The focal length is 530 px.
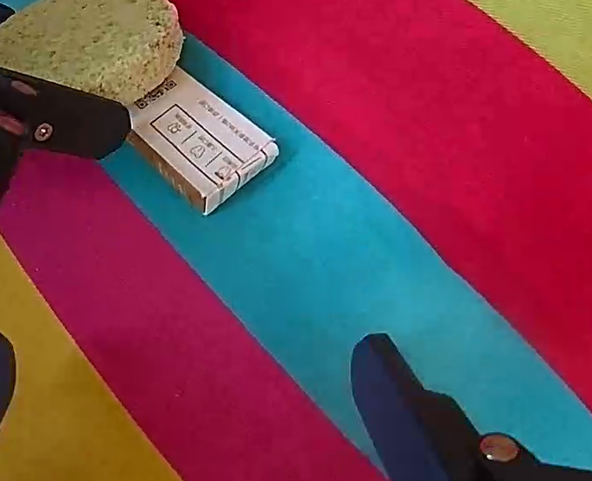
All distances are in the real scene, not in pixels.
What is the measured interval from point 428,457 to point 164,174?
11.3 centimetres

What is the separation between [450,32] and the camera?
0.412 ft

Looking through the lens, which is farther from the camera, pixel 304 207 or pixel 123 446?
pixel 304 207

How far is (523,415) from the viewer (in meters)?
0.14

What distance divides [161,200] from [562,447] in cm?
14.5

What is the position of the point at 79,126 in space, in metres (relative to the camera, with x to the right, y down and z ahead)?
(-0.053, -0.029, 0.123)

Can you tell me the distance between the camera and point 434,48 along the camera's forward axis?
0.13m

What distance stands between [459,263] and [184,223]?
84mm

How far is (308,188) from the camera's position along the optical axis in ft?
0.54

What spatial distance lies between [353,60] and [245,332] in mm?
84

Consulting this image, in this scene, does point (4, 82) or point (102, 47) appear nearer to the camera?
point (4, 82)

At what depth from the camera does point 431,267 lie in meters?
0.16

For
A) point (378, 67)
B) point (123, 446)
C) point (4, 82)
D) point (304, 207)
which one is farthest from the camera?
point (304, 207)

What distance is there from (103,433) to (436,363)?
0.304 ft

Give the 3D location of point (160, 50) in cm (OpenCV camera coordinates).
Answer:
(-4.1, -5.9, 15.4)

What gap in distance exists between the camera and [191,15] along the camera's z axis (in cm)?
18.1

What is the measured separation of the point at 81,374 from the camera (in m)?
0.13

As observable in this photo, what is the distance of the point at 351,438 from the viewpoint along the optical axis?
13.9 cm

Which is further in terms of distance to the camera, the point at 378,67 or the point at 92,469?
the point at 378,67

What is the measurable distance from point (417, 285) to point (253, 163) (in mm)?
61

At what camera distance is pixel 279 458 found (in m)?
0.13

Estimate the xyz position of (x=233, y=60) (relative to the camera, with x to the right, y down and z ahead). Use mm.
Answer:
(-20, -63, 177)

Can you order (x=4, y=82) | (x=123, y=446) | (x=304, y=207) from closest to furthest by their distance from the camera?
(x=4, y=82)
(x=123, y=446)
(x=304, y=207)
